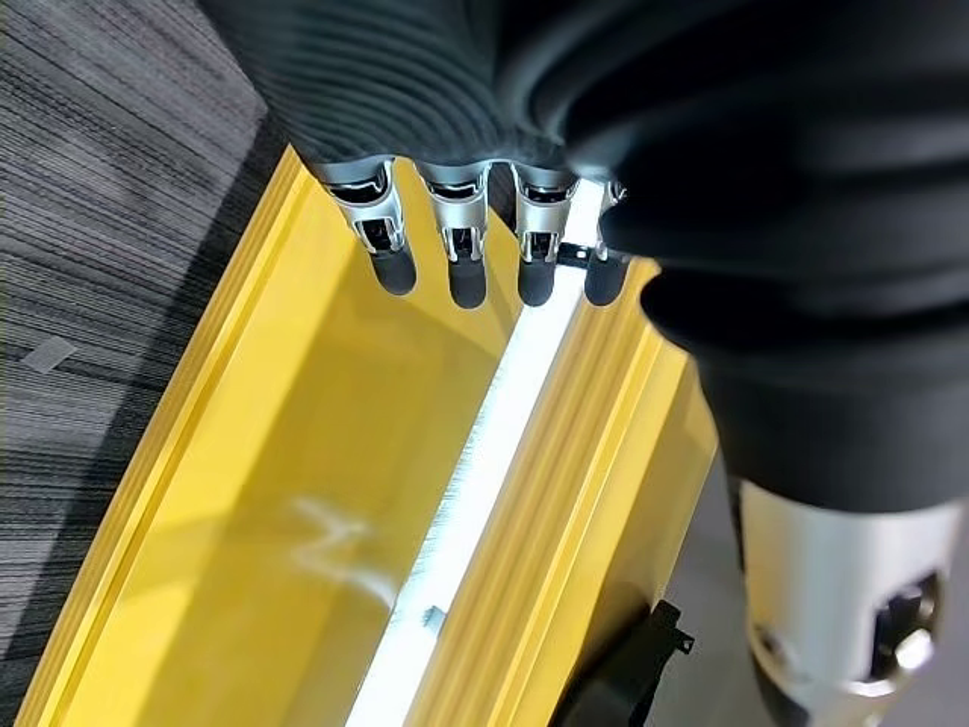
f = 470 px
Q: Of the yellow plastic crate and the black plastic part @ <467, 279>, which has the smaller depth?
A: black plastic part
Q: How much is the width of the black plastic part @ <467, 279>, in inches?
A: 0.6
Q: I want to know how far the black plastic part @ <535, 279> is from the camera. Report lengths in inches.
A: 7.0
